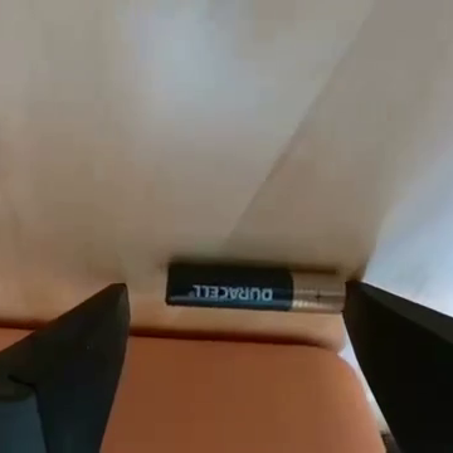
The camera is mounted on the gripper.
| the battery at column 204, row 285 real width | 1.0 cm |
